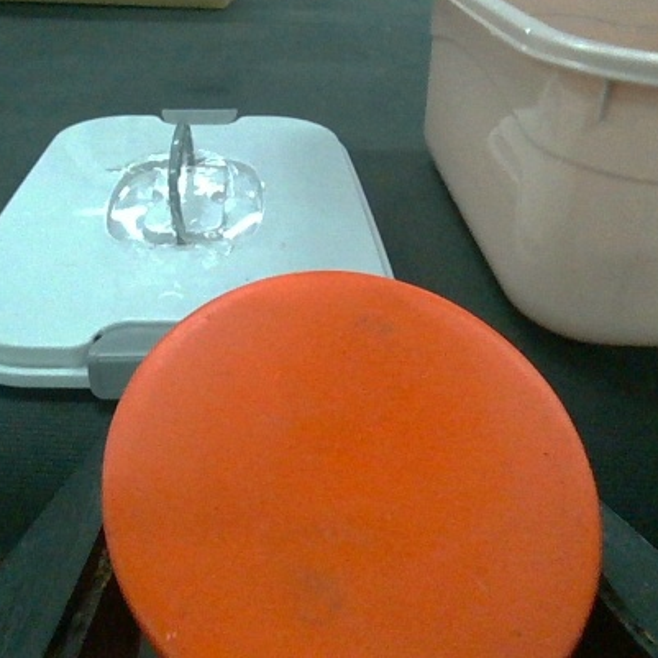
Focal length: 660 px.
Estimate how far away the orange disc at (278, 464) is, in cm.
6.5
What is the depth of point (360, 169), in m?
0.53
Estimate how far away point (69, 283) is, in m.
0.35
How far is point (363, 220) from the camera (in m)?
0.42
